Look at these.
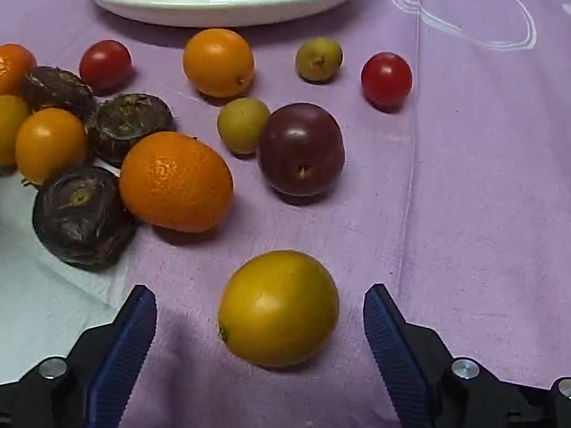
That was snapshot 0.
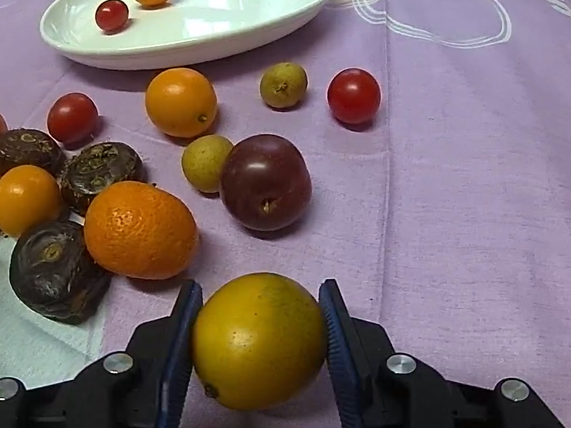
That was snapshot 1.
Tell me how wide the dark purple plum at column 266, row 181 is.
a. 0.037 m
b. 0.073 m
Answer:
a
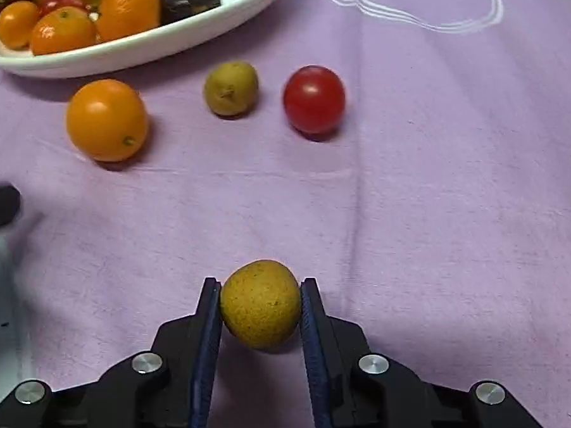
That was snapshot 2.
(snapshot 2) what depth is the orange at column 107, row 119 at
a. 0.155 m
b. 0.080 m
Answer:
a
